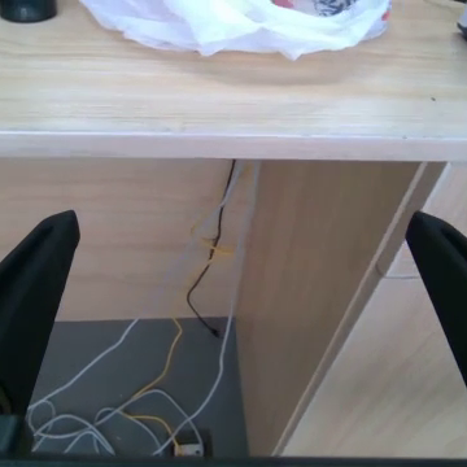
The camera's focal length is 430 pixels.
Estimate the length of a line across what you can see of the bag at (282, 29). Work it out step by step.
Real size ≈ 23.2 cm
Endpoints: (110, 29), (384, 29)
Apparent size = 384 - 110 = 274 px
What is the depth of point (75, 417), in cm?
105.9
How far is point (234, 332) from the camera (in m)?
1.208
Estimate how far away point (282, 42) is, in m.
0.308
